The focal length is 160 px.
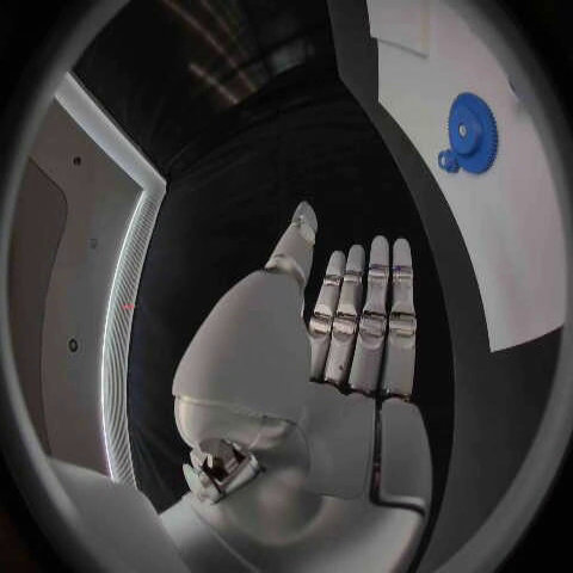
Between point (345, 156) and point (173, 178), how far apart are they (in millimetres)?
1774

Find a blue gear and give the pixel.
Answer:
(474, 133)

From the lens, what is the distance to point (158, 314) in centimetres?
93.9

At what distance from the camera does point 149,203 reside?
1.243 meters

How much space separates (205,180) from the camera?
1.116 metres

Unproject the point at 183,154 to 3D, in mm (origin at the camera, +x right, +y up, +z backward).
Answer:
(-1049, 1065, -1224)

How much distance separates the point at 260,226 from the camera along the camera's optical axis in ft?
2.662

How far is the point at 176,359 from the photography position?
792mm

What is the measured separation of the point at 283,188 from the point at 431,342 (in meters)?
0.875

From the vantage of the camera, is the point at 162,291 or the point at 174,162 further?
the point at 174,162

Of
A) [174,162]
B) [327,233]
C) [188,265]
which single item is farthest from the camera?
[174,162]

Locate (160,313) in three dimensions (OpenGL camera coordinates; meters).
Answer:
(-0.897, -0.148, -0.932)

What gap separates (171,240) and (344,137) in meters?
1.375

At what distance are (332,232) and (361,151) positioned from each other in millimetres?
473

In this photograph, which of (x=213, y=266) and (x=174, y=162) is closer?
(x=213, y=266)

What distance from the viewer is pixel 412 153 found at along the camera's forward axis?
0.560 ft

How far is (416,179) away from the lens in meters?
0.188

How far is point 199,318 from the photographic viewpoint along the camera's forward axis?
2.621ft
